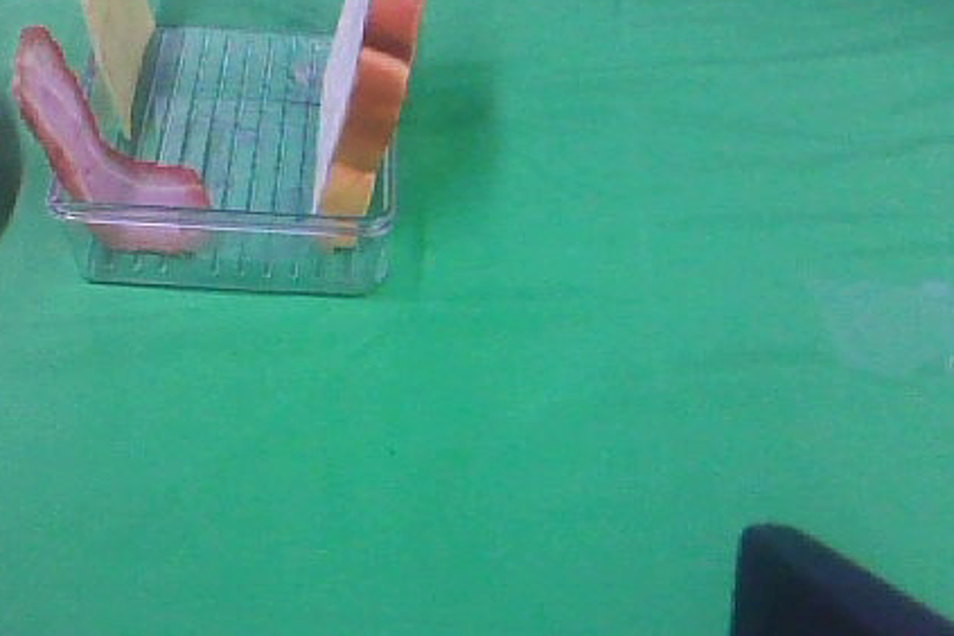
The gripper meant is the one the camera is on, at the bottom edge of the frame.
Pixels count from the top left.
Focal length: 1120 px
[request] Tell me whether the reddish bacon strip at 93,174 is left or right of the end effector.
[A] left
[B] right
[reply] A
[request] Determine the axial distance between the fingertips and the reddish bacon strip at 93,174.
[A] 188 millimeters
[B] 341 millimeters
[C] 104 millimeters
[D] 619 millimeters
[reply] B
